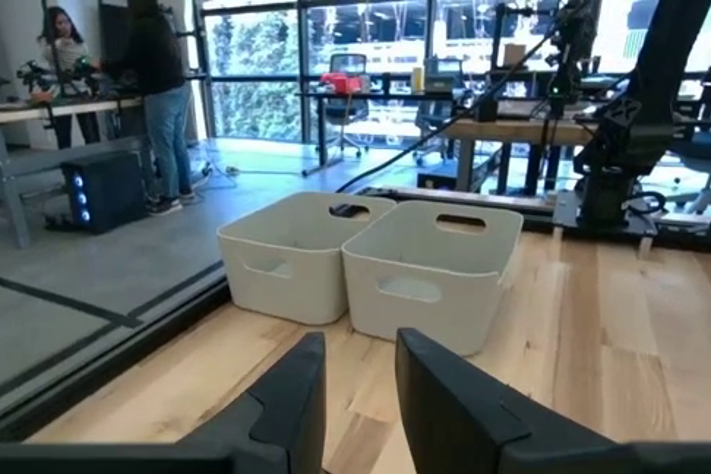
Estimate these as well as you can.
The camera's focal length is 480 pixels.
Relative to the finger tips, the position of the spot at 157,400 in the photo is lower.
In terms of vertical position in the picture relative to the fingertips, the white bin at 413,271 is further up.
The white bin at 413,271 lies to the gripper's right.
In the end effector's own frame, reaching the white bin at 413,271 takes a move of 2.7 inches right, 3.1 inches down and 10.5 inches forward.
